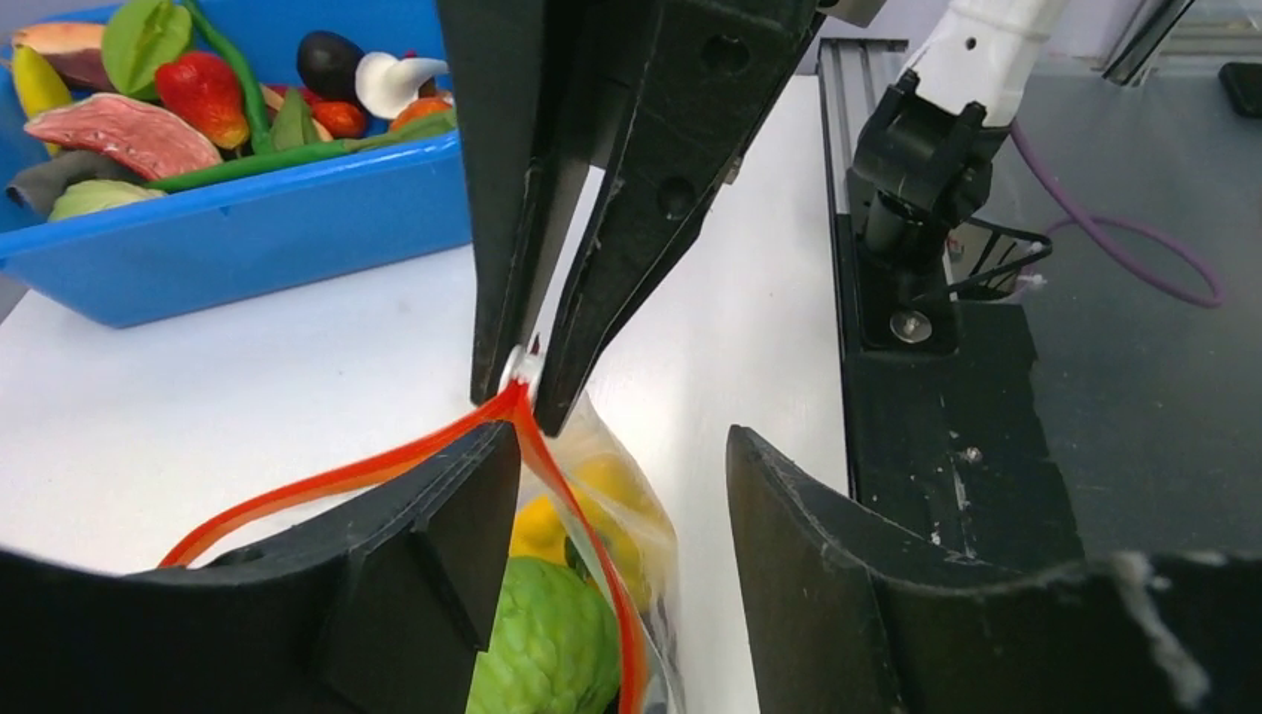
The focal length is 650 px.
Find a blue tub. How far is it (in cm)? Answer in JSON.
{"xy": [159, 259], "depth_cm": 47.0}
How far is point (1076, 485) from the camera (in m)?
0.416
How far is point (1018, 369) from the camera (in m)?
0.466
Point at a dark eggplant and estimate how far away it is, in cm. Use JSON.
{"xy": [331, 55], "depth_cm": 60.2}
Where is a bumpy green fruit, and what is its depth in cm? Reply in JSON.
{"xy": [545, 673], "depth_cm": 21.8}
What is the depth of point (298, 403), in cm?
48.4
